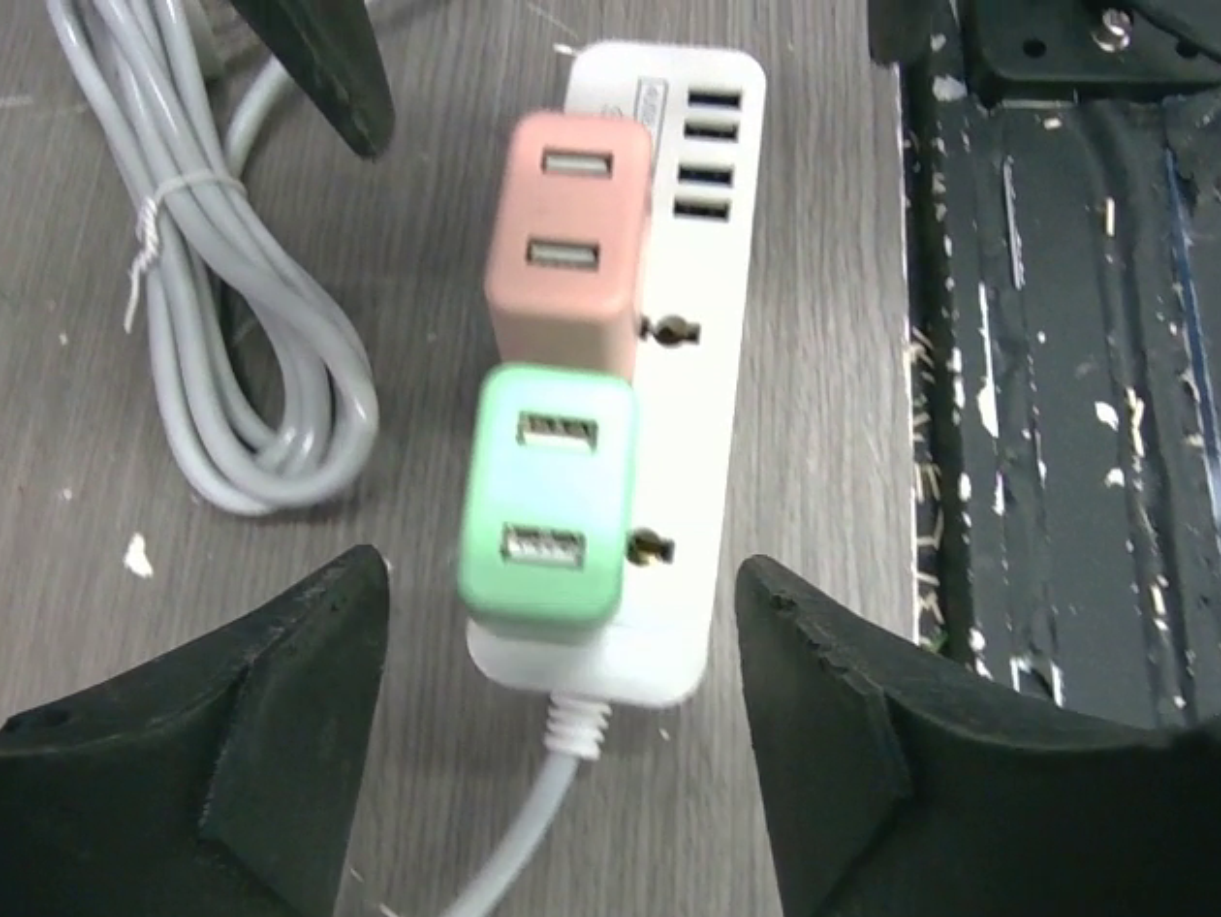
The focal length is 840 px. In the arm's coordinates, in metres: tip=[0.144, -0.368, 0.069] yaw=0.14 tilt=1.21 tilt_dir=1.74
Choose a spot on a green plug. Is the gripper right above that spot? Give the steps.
Green plug: pixel (547, 495)
Going straight down, the gripper lands at: (559, 571)
Gap right in the picture ≈ 0.000 m
Gap up in the picture ≈ 0.006 m
Picture right, in the arm's axes = (cos(yaw), sin(yaw)) = (cos(0.14), sin(0.14)) = (0.990, 0.140)
Picture up, in the arm's axes = (-sin(yaw), cos(yaw)) = (-0.140, 0.990)
Move = gap right × picture right + gap up × picture up = 0.000 × (0.990, 0.140) + 0.006 × (-0.140, 0.990) = (-0.001, 0.006) m
New position = tip + move = (0.144, -0.368) + (-0.001, 0.006) = (0.143, -0.362) m
Distance to move = √((-0.001)² + 0.006²) = 0.006 m
Lined up (within 0.02 m)? 0.006 < 0.02, so yes
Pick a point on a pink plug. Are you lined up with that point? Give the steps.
Pink plug: pixel (570, 243)
Going straight down, the gripper lands at: (559, 571)
Gap right in the picture ≈ 0.004 m
Gap up in the picture ≈ 0.051 m
Picture right, in the arm's axes = (cos(yaw), sin(yaw)) = (cos(0.14), sin(0.14)) = (0.990, 0.140)
Picture up, in the arm's axes = (-sin(yaw), cos(yaw)) = (-0.140, 0.990)
Move = gap right × picture right + gap up × picture up = 0.004 × (0.990, 0.140) + 0.051 × (-0.140, 0.990) = (-0.003, 0.051) m
New position = tip + move = (0.144, -0.368) + (-0.003, 0.051) = (0.141, -0.317) m
Distance to move = √((-0.003)² + 0.051²) = 0.051 m
Lined up (within 0.02 m)? 0.051 ≥ 0.02, so no
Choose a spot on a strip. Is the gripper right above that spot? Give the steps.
Strip: pixel (692, 388)
Going straight down, the gripper lands at: (559, 571)
Gap right in the picture ≈ 0.026 m
Gap up in the picture ≈ 0.044 m
Picture right, in the arm's axes = (cos(yaw), sin(yaw)) = (cos(0.14), sin(0.14)) = (0.990, 0.140)
Picture up, in the arm's axes = (-sin(yaw), cos(yaw)) = (-0.140, 0.990)
Move = gap right × picture right + gap up × picture up = 0.026 × (0.990, 0.140) + 0.044 × (-0.140, 0.990) = (0.020, 0.047) m
New position = tip + move = (0.144, -0.368) + (0.020, 0.047) = (0.164, -0.321) m
Distance to move = √(0.020² + 0.047²) = 0.051 m
Lined up (within 0.02 m)? 0.051 ≥ 0.02, so no
